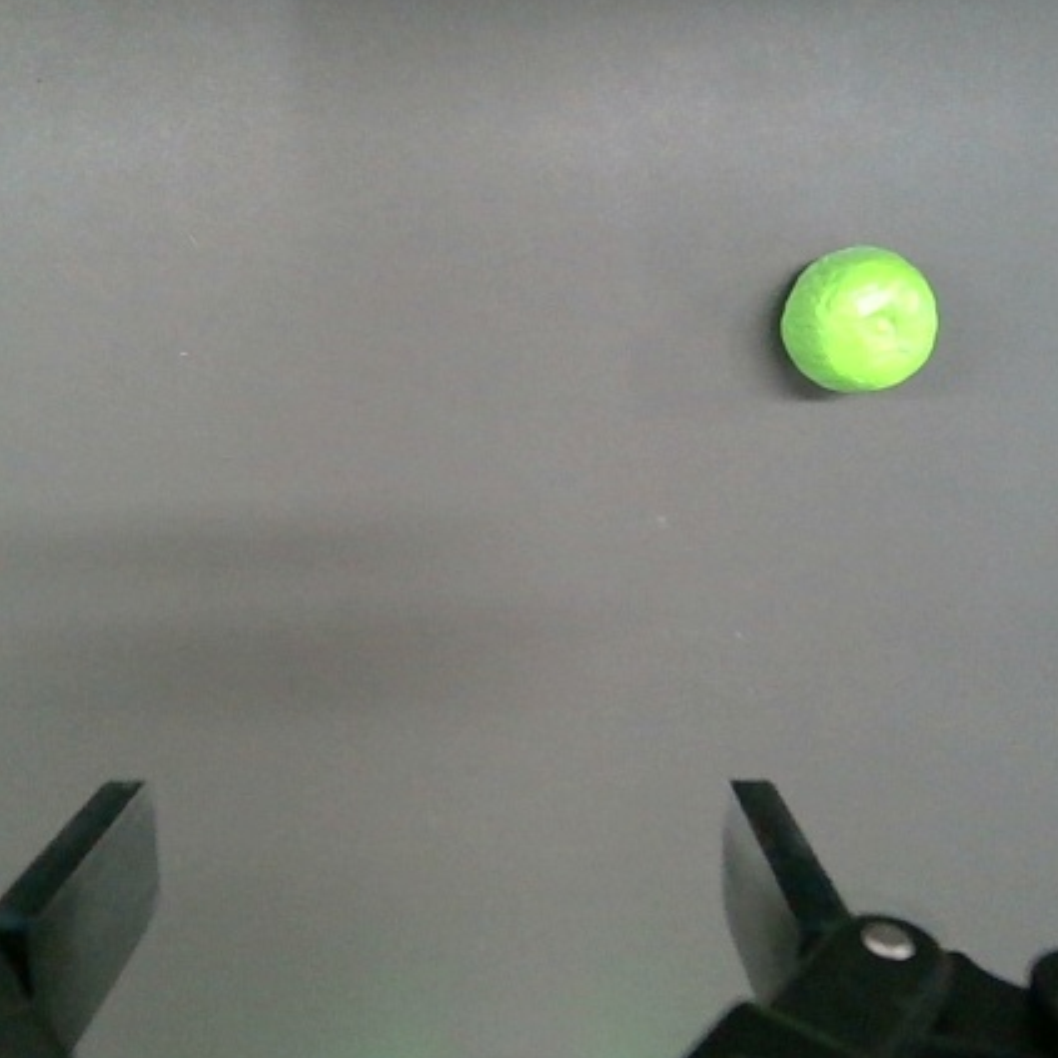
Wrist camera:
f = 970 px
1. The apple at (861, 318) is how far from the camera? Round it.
About 47 centimeters.
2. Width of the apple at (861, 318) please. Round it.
The apple at (861, 318): about 8 centimeters.
